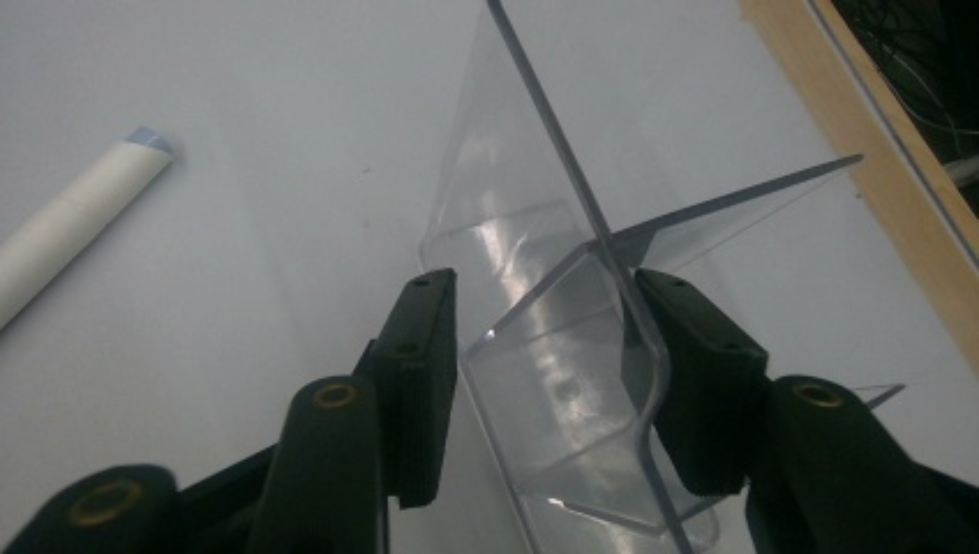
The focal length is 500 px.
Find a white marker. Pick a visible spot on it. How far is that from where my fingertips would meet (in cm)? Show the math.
Where the fingertips would meet: at (528, 305), depth ≈ 11.2 cm
White marker: at (63, 227), depth ≈ 13.3 cm
Ahead = object depth − fingertip depth = 13.3 − 11.2 = 2.1 cm
Right of the fingertips ≈ -12.3 cm
Down from the fingertips ≈ -2.0 cm
Total distance = √(ahead² + right² + down²) = √(2.1² + (-12.3)² + (-2.0)²) = 12.6 cm
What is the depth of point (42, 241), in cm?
13.2
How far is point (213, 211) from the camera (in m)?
0.156
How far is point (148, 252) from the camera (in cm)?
14.7
